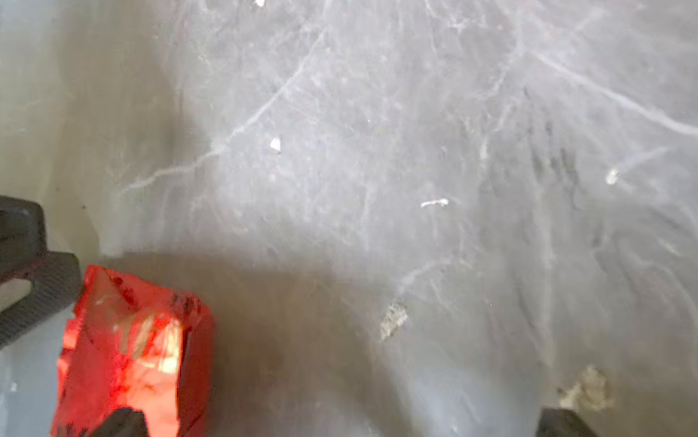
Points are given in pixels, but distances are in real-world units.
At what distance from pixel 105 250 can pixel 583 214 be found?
0.16 meters

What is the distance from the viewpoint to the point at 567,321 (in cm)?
11.3

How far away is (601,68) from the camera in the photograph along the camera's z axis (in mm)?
115

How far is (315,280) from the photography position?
14.3 cm

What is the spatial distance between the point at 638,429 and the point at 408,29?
10.1 centimetres

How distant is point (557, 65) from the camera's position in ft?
0.39

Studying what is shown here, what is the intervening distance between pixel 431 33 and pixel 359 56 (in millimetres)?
22

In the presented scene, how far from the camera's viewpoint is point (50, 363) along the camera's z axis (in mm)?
192

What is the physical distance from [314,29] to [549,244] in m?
0.09

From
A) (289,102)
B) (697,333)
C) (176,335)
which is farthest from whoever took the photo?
(289,102)

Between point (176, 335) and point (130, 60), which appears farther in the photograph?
point (130, 60)

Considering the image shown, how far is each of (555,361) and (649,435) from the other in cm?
1.9

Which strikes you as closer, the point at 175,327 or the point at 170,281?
the point at 175,327

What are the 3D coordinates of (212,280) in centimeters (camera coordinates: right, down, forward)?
(-4.2, 1.7, 16.0)

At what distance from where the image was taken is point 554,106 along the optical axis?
0.391ft

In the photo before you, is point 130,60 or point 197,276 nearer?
point 197,276

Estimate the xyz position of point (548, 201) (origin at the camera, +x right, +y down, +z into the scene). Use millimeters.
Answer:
(45, -4, 118)

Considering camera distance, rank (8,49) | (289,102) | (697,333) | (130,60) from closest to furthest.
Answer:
(697,333) < (289,102) < (130,60) < (8,49)

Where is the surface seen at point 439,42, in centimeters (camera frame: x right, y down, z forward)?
(2.5, -4.5, 13.5)

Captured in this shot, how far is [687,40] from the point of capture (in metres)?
0.11

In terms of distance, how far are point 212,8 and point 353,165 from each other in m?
0.09

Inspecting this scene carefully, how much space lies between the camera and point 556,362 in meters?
0.11

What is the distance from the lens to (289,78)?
0.515 feet
